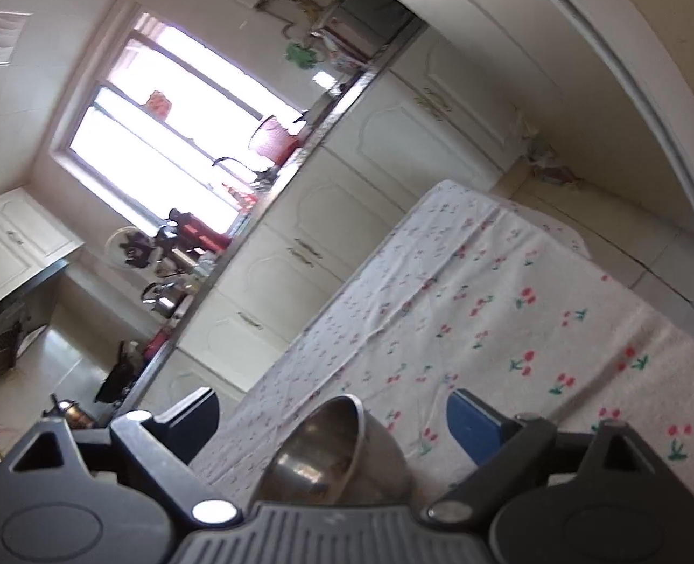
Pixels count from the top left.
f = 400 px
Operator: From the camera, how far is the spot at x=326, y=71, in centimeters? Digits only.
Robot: 167.5
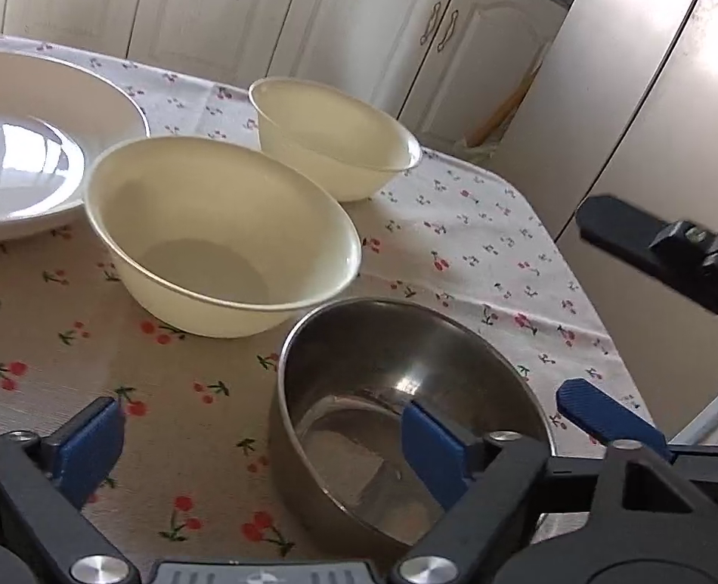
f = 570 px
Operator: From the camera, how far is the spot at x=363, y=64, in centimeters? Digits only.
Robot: 135.2
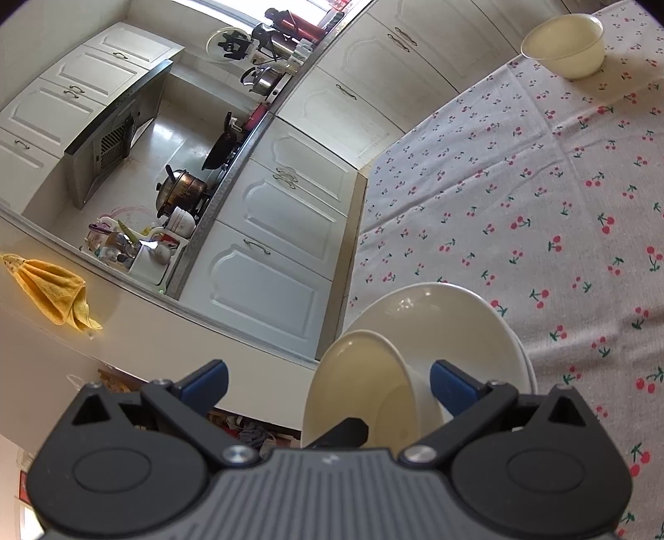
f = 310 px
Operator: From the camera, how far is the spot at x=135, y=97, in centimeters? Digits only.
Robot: 106.7
